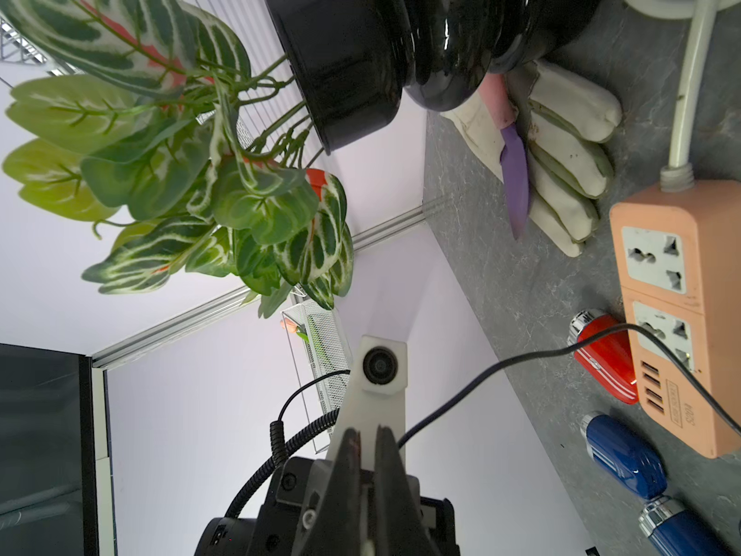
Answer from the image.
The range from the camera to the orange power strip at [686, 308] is 17.1 centimetres.
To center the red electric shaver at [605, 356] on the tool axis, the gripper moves 19.8 centimetres to the right and 8.7 centimetres down.
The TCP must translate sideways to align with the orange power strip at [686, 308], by 17.7 centimetres to the right.
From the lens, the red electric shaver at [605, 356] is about 25.7 centimetres away.
